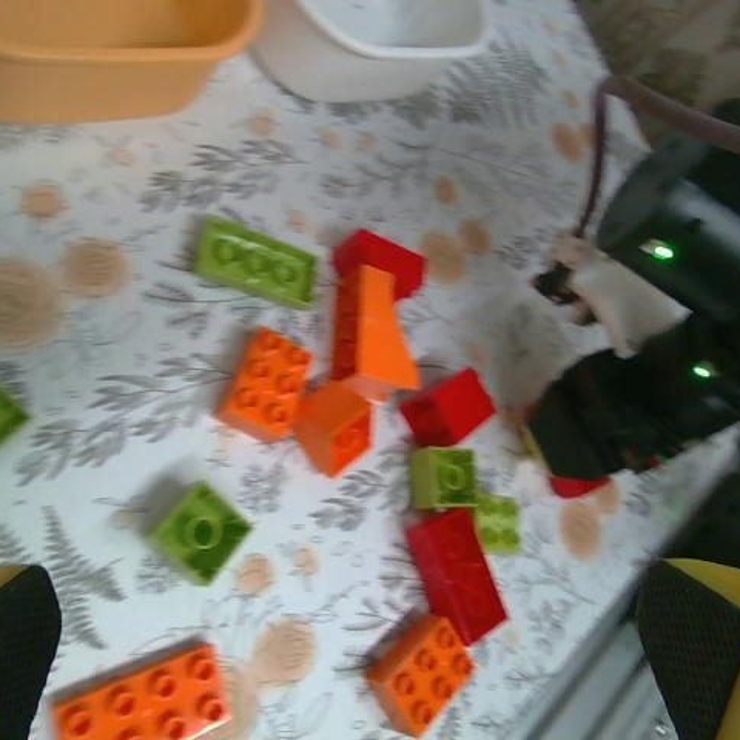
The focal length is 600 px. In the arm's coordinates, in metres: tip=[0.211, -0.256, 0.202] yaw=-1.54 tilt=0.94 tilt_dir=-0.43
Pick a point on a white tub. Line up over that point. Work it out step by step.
White tub: at (332, 50)
Going straight down, the gripper lands at: (110, 594)
Offset right in the image ≈ 0.070 m
Offset up in the image ≈ 0.273 m
Image right, in the arm's axes = (cos(yaw), sin(yaw)) = (cos(-1.54), sin(-1.54)) = (0.031, -1.000)
Image up, in the arm's axes = (-sin(yaw), cos(yaw)) = (1.000, 0.031)
Move = offset right * image right + offset up * image up = 0.070 * (0.031, -1.000) + 0.273 * (1.000, 0.031) = (0.275, -0.062) m
Target = tip + move = (0.211, -0.256) + (0.275, -0.062) = (0.486, -0.318) m
Distance to move = sqrt(0.275^2 + (-0.062)^2) = 0.282 m
Already lined up (within 0.02 m)? 0.282 >= 0.02, so no
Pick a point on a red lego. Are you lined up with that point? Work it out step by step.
Red lego: at (461, 592)
Going straight down, the gripper lands at: (110, 594)
Offset right in the image ≈ 0.171 m
Offset up in the image ≈ 0.000 m
Image right, in the arm's axes = (cos(yaw), sin(yaw)) = (cos(-1.54), sin(-1.54)) = (0.031, -1.000)
Image up, in the arm's axes = (-sin(yaw), cos(yaw)) = (1.000, 0.031)
Move = offset right * image right + offset up * image up = 0.171 * (0.031, -1.000) + 0.000 * (1.000, 0.031) = (0.005, -0.171) m
Target = tip + move = (0.211, -0.256) + (0.005, -0.171) = (0.216, -0.427) m
Distance to move = sqrt(0.005^2 + (-0.171)^2) = 0.171 m
Lined up (within 0.02 m)? 0.171 >= 0.02, so no
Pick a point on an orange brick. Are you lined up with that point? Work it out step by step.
Orange brick: at (259, 407)
Going straight down, the gripper lands at: (110, 594)
Offset right in the image ≈ 0.055 m
Offset up in the image ≈ 0.082 m
Image right, in the arm's axes = (cos(yaw), sin(yaw)) = (cos(-1.54), sin(-1.54)) = (0.031, -1.000)
Image up, in the arm's axes = (-sin(yaw), cos(yaw)) = (1.000, 0.031)
Move = offset right * image right + offset up * image up = 0.055 * (0.031, -1.000) + 0.082 * (1.000, 0.031) = (0.084, -0.052) m
Target = tip + move = (0.211, -0.256) + (0.084, -0.052) = (0.295, -0.308) m
Distance to move = sqrt(0.084^2 + (-0.052)^2) = 0.099 m
Lined up (within 0.02 m)? 0.099 >= 0.02, so no
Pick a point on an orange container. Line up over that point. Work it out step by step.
Orange container: at (6, 60)
Going straight down, the gripper lands at: (110, 594)
Offset right in the image ≈ -0.072 m
Offset up in the image ≈ 0.190 m
Image right, in the arm's axes = (cos(yaw), sin(yaw)) = (cos(-1.54), sin(-1.54)) = (0.031, -1.000)
Image up, in the arm's axes = (-sin(yaw), cos(yaw)) = (1.000, 0.031)
Move = offset right * image right + offset up * image up = -0.072 * (0.031, -1.000) + 0.190 * (1.000, 0.031) = (0.188, 0.078) m
Target = tip + move = (0.211, -0.256) + (0.188, 0.078) = (0.399, -0.178) m
Distance to move = sqrt(0.188^2 + 0.078^2) = 0.204 m
Already lined up (within 0.02 m)? 0.204 >= 0.02, so no
